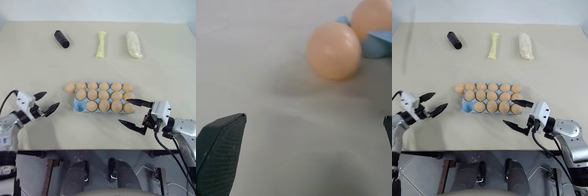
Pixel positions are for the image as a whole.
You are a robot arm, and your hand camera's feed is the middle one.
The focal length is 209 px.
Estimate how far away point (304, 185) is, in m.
0.107
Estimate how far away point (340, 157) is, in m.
0.115
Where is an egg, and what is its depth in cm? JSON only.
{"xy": [333, 51], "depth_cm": 13.9}
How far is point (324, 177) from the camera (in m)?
0.109
